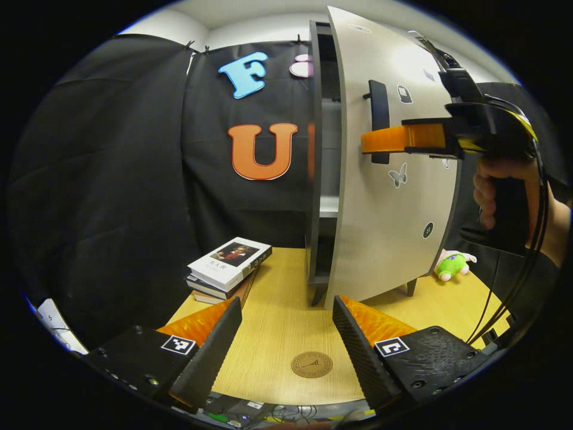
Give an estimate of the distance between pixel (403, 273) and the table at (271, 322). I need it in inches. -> 14.7
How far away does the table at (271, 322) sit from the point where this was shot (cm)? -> 44.9
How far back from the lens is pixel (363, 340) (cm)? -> 7.6
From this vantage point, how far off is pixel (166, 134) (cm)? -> 61.6
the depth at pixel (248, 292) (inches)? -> 22.0
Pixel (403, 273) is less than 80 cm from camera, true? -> Yes
